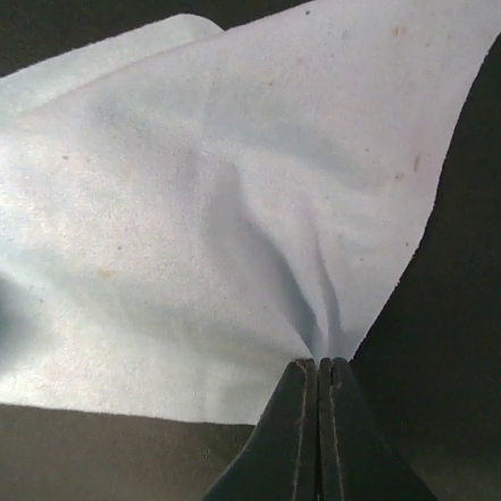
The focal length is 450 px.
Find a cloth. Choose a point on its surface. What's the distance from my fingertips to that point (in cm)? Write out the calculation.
Where the fingertips would meet: pixel (317, 384), depth ~ 9.6 cm
Cloth: pixel (189, 205), depth ~ 9.7 cm
Ahead = object depth - fingertip depth = 9.7 - 9.6 = 0.1 cm
Right of the fingertips ~ -2.8 cm
Down from the fingertips ~ -3.9 cm
Distance = sqrt(ahead**2 + right**2 + down**2) = sqrt(0.1**2 + (-2.8)**2 + (-3.9)**2) = 4.8 cm
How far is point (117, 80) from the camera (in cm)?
9.6
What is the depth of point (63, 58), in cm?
10.1
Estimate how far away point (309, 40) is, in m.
0.094
